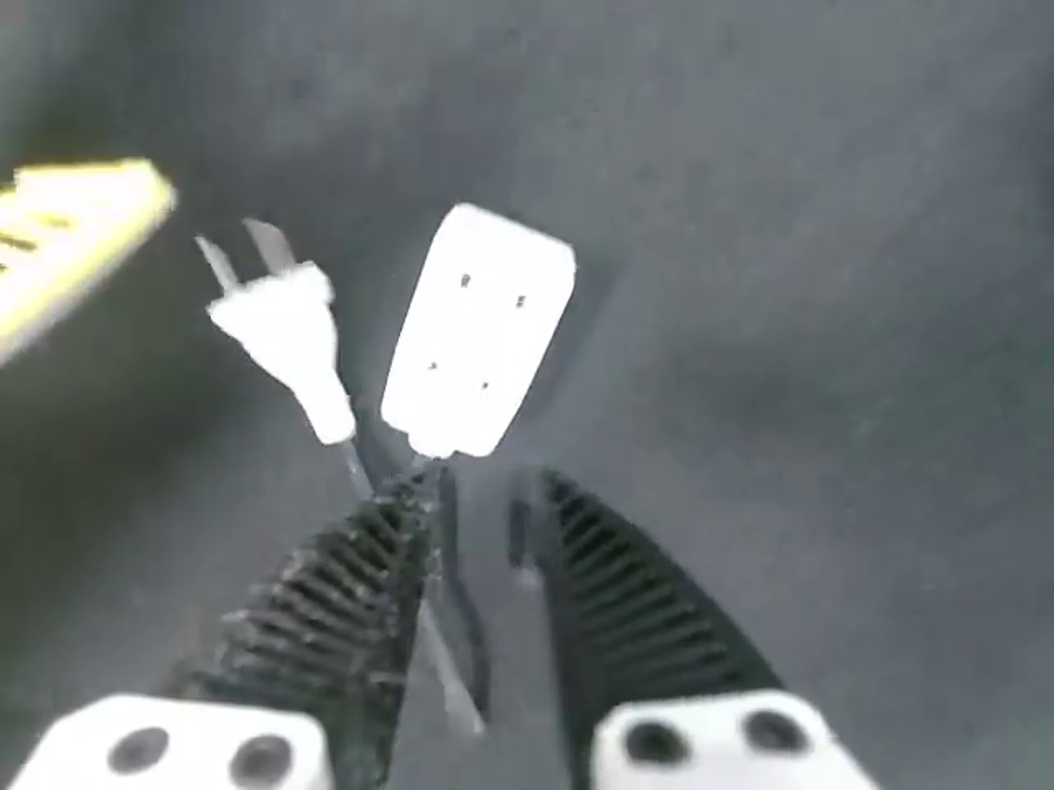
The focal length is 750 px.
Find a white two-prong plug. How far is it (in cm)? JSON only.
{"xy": [275, 313], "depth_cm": 17.0}
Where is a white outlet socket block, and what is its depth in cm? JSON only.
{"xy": [496, 283], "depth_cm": 16.4}
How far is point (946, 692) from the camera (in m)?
0.23
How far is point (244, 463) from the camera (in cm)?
19.9
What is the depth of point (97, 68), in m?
0.16
